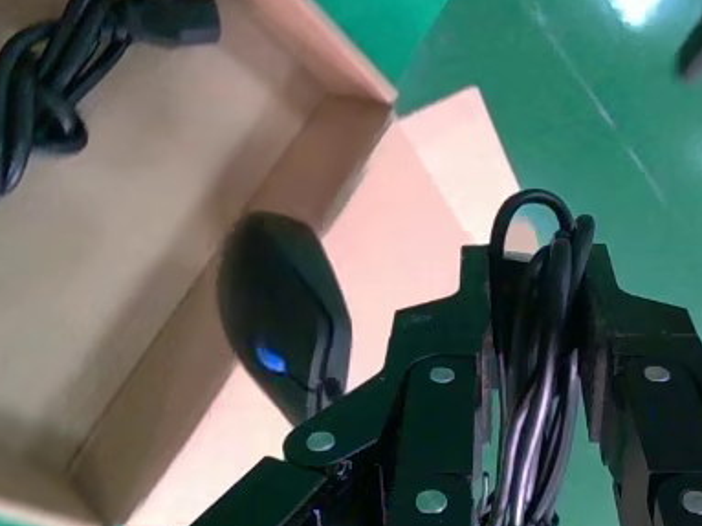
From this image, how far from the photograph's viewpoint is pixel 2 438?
381mm

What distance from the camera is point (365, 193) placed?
443 mm

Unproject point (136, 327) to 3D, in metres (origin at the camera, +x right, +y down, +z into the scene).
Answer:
(-0.099, 0.031, 0.402)

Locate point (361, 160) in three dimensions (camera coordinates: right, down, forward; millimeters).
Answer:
(7, -51, 400)

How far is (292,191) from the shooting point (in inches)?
16.08

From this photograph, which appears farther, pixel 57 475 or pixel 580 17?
pixel 580 17

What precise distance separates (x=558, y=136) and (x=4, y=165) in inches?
61.31

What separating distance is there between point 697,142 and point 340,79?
1.891m

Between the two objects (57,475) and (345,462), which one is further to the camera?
(57,475)

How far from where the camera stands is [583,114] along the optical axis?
69.79 inches

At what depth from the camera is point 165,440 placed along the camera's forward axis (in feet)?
1.261

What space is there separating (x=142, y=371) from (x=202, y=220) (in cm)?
7.7

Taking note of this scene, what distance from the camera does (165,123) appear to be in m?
0.385

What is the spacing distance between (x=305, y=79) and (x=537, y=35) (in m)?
1.338

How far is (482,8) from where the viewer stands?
1.525 m

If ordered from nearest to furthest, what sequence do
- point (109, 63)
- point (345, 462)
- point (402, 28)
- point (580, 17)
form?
point (345, 462), point (109, 63), point (402, 28), point (580, 17)

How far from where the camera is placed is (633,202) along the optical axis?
1.954m

